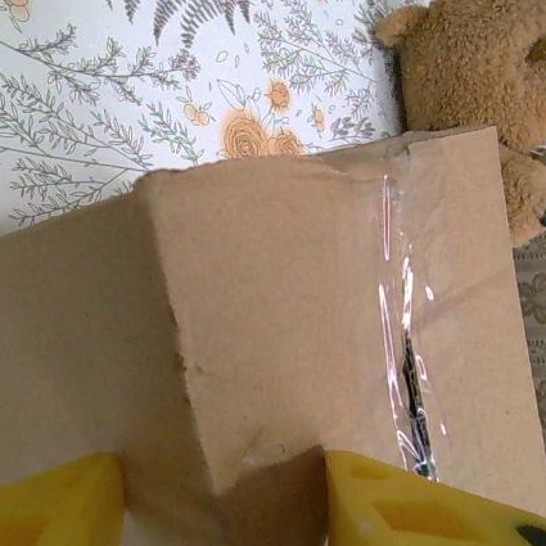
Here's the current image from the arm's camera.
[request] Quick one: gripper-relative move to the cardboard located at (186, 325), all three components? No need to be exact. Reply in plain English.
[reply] To bring the fingertips to the cardboard, the gripper must move 0.00 metres left, 0.04 metres up and 0.00 metres back.
